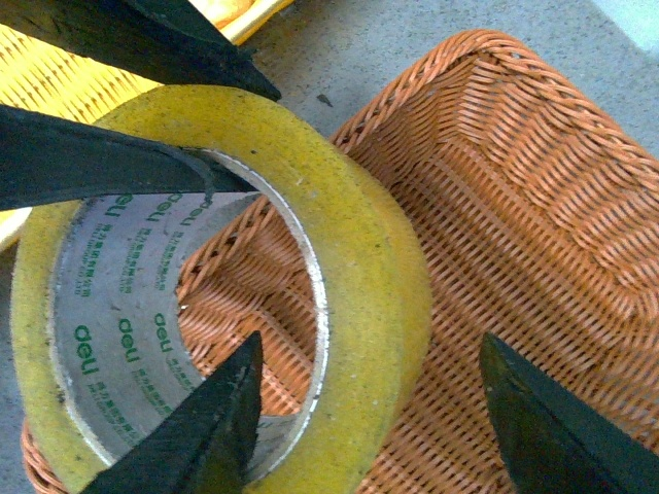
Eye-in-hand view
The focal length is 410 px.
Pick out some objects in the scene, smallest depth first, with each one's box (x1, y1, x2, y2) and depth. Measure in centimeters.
1. brown woven basket: [179, 30, 659, 493]; 26.9 cm
2. yellow basket: [0, 0, 292, 251]; 27.5 cm

